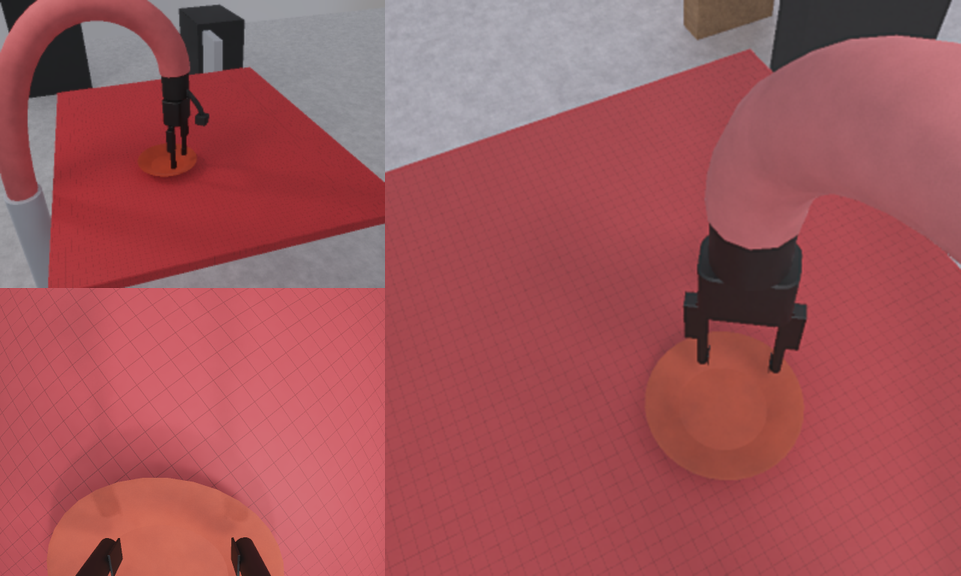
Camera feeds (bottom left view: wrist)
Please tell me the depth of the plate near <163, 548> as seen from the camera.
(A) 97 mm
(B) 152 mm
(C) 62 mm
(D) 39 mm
B

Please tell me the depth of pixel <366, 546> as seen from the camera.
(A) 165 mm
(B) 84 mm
A

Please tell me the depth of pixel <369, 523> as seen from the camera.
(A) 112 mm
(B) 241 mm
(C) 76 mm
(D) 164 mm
D

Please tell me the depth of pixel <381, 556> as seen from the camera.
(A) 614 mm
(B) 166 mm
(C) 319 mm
B

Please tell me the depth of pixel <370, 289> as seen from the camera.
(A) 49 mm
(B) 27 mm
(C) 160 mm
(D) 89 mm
C

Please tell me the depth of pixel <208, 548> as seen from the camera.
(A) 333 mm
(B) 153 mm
B

